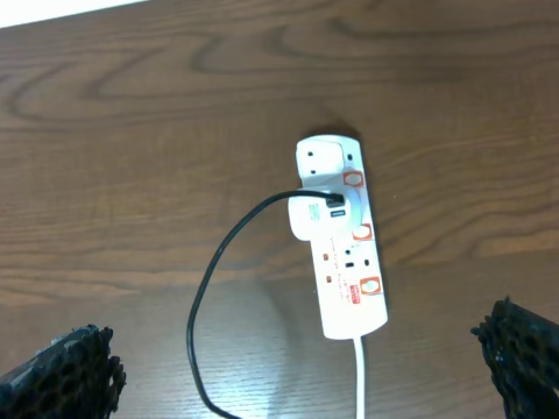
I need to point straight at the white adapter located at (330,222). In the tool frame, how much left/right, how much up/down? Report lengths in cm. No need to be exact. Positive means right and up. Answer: (4, -9)
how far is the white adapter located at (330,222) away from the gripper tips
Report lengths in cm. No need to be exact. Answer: 26
